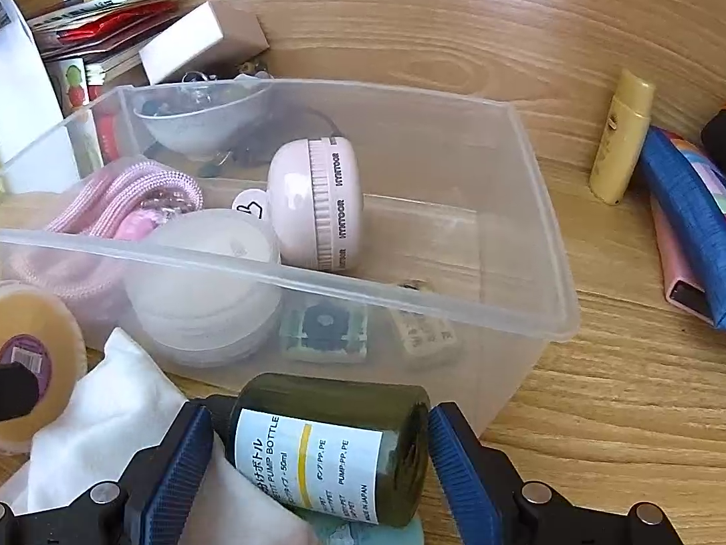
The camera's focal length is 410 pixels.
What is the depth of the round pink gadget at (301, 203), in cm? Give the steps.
Real size ≈ 3.9 cm
Edge pixels: (267, 203), (362, 203)
Size in pixels = 362 − 267 = 95 px
Distance = focal length × real size ÷ size in pixels = 410 × 3.9 ÷ 95 = 16.8 cm
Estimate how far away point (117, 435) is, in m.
0.105
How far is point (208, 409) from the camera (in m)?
0.110
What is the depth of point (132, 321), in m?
0.144
